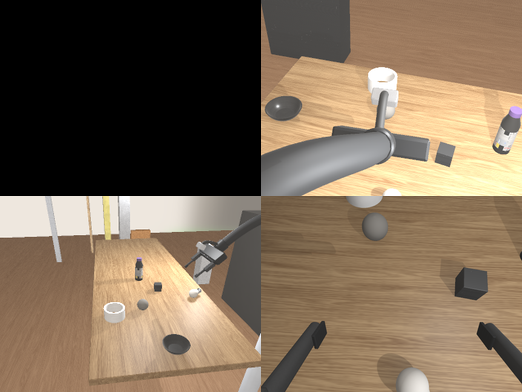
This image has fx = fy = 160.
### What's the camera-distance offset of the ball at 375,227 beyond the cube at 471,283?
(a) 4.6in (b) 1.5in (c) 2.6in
b

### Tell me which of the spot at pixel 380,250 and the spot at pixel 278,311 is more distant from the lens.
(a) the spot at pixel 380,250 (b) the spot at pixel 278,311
a

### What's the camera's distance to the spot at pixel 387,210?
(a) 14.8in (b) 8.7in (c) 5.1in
a

